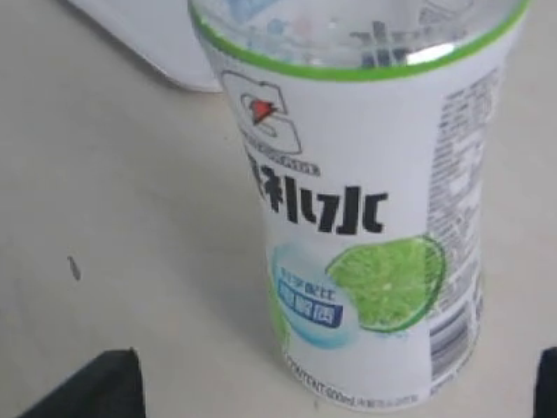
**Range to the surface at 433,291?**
approx. 0.179 m

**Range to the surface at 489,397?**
approx. 0.221 m

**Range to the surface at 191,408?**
approx. 0.237 m

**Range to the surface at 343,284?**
approx. 0.175 m

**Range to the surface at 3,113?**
approx. 0.363 m

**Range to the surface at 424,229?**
approx. 0.161 m

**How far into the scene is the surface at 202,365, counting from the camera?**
approx. 0.247 m

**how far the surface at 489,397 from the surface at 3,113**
approx. 0.273 m

